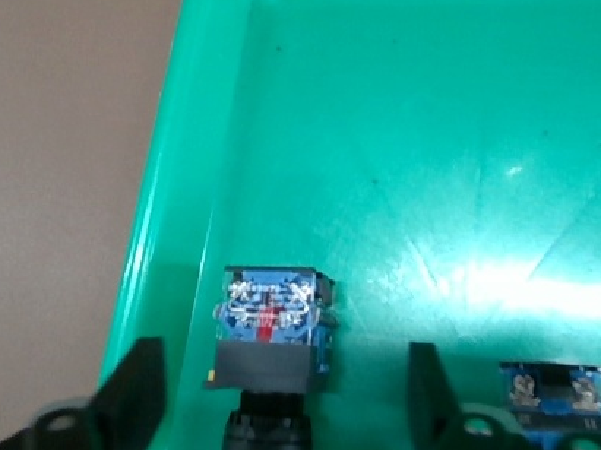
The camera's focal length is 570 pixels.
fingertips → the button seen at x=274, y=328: 2.2 cm
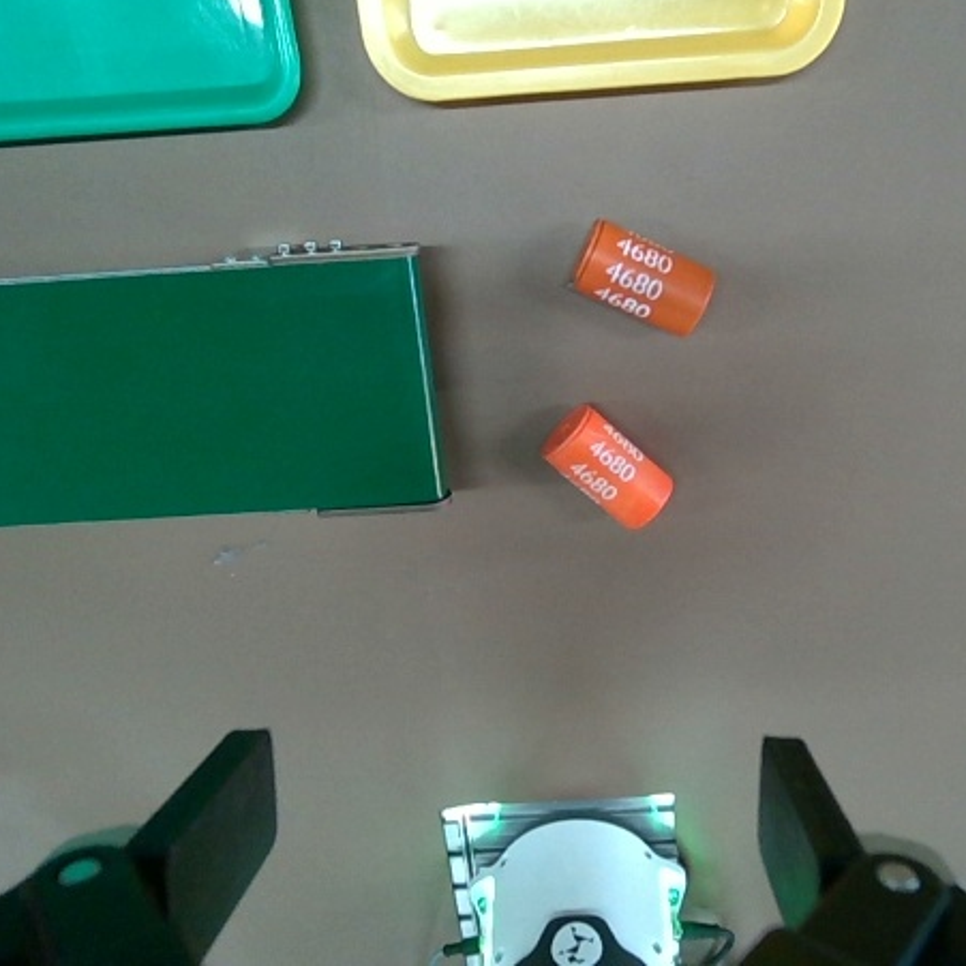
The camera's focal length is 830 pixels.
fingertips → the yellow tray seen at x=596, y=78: 40.7 cm
